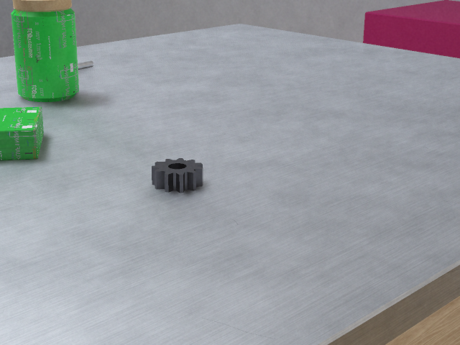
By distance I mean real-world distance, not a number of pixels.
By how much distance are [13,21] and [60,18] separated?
58mm

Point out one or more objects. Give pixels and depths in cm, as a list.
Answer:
- jar (45, 49): 90.1 cm

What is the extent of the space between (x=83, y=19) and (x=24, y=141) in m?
3.943

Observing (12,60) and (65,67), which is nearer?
(65,67)

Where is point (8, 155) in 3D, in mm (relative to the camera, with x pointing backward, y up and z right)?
(-717, 16, -206)

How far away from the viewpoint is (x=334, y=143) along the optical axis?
780 mm

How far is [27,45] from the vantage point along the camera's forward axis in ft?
2.953

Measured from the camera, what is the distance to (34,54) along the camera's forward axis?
2.958 feet

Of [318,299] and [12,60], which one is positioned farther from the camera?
[12,60]

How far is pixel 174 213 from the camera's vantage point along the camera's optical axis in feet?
1.971

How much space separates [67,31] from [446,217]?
0.518 m

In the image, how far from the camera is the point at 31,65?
907 millimetres

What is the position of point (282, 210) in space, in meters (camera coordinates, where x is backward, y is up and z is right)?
(-0.610, -0.030, 0.042)

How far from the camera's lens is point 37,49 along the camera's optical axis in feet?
2.950

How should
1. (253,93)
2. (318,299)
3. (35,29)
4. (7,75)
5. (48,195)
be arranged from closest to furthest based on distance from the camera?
(318,299)
(48,195)
(35,29)
(253,93)
(7,75)

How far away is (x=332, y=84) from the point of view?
3.383ft

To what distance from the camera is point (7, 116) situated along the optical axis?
755 mm

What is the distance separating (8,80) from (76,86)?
14.6cm
